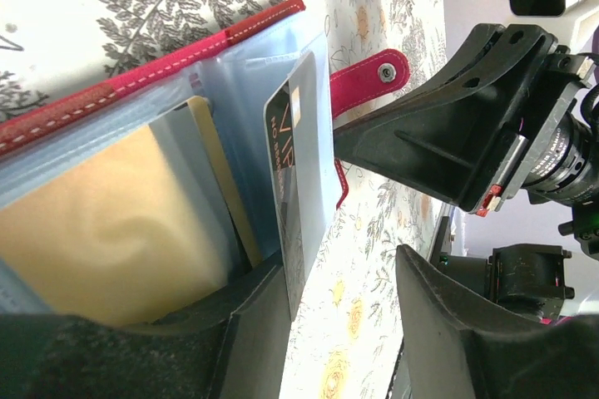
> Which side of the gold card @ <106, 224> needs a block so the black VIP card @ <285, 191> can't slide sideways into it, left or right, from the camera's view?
Right
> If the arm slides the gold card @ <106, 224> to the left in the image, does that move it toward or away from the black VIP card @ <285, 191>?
Away from
